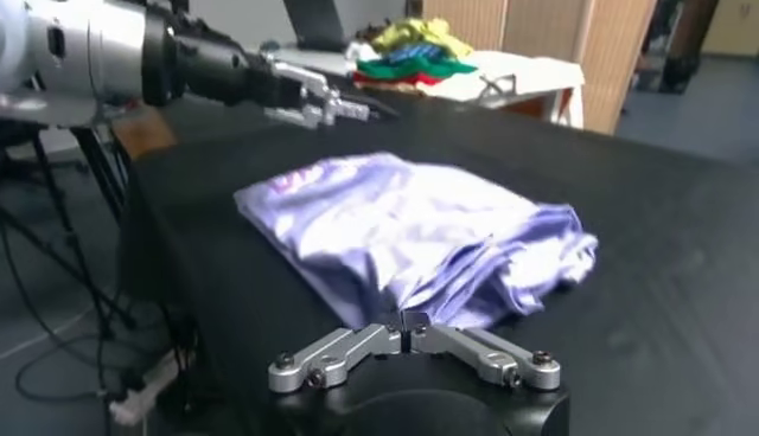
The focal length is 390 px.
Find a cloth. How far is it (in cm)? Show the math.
Location: (401, 235)
Edge pixels: (271, 241), (595, 238)
Span in pixels = √((595 − 271)² + (241 − 238)²) = 324 px
Actual span ≈ 25.4 cm
Depth = focal length × actual span / span in pixels = 390 × 25.4 / 324 = 30.6 cm
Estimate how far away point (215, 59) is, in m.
0.27
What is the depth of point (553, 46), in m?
2.04
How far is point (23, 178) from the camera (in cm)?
225.4
